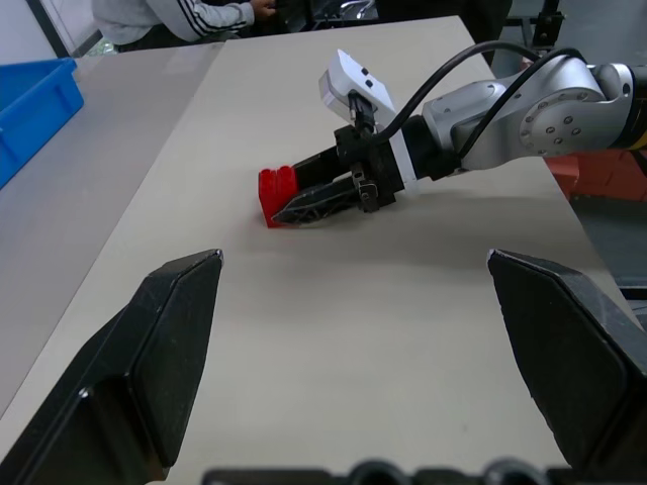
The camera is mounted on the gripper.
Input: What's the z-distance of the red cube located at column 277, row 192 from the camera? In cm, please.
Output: 31.2 cm
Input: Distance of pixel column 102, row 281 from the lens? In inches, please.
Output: 12.3 in
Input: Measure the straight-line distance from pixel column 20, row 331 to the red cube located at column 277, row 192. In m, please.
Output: 0.214 m
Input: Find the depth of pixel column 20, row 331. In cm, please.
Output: 28.8 cm
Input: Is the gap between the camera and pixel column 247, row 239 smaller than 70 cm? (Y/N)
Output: Y
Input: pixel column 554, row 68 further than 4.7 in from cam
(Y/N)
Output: Y
